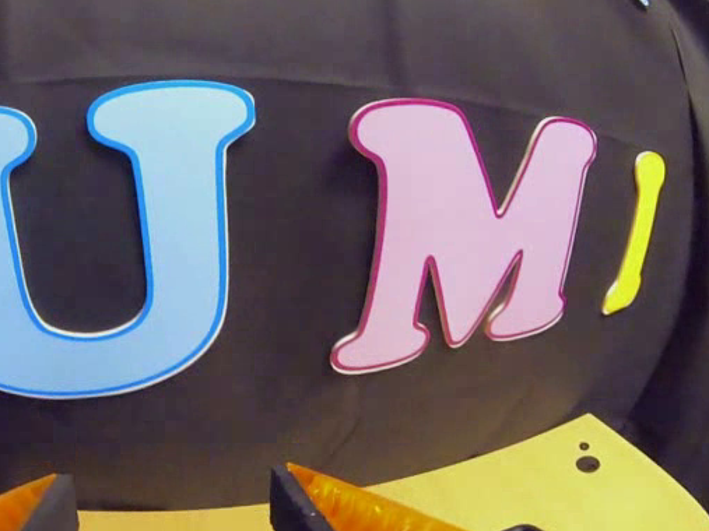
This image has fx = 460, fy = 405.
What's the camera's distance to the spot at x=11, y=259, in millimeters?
282 millimeters.
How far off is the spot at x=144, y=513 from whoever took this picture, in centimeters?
51.4 centimeters.
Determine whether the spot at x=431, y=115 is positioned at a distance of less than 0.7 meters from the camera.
Yes.
